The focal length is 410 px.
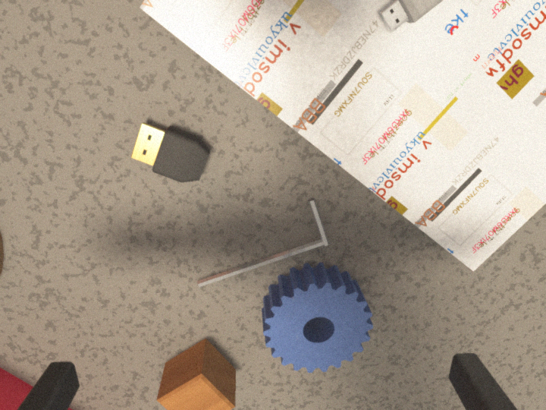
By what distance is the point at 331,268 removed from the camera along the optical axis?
0.620 ft

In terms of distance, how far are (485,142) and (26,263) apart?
198 millimetres

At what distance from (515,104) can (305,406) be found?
178 millimetres

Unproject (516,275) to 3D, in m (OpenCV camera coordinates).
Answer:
(0.118, 0.034, 0.199)

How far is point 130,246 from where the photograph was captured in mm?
179

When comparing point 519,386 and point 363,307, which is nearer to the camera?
point 363,307

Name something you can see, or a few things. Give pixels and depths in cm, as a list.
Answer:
- book [399, 99]: 15.2 cm
- block [198, 380]: 17.8 cm
- hex key [280, 255]: 18.3 cm
- gear [318, 333]: 19.0 cm
- plug [171, 152]: 15.4 cm

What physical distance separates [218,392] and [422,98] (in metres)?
0.150

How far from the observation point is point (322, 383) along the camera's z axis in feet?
0.710

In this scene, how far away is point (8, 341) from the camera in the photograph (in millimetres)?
193

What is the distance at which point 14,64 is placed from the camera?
0.148 metres

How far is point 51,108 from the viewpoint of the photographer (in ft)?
0.508

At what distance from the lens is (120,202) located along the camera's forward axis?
17.1 centimetres

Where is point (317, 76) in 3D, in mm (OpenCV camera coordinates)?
(16, -46, 147)

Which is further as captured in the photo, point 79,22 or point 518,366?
point 518,366

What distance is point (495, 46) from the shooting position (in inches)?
5.81

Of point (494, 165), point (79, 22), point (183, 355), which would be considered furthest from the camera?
point (183, 355)

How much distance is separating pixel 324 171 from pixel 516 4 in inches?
3.52
